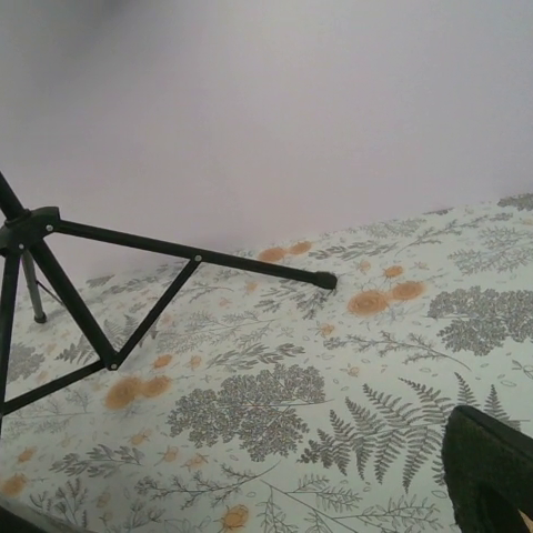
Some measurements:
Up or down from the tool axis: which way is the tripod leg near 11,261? Down
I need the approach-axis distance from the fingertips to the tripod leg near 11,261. 318 millimeters
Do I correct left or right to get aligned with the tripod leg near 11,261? Left
